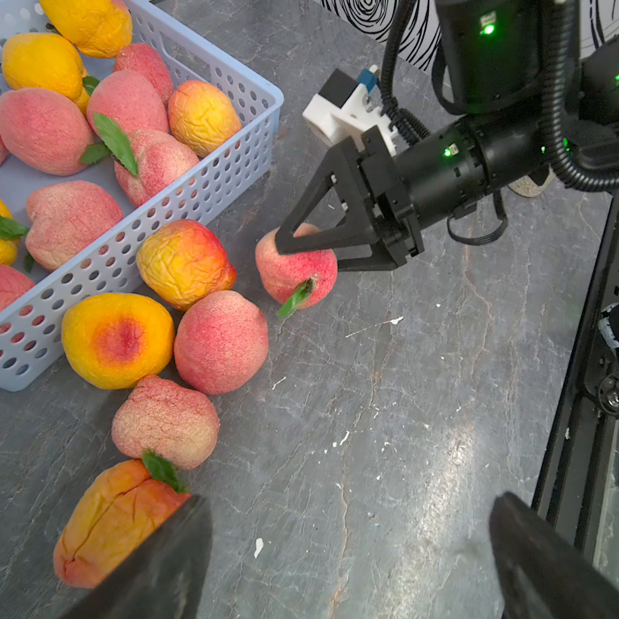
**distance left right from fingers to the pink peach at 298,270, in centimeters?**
left 4.1 centimeters

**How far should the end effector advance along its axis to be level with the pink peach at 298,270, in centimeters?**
19.7 centimeters

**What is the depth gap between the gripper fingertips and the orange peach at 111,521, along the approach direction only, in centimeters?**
6.7 centimeters

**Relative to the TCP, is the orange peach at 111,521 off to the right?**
no

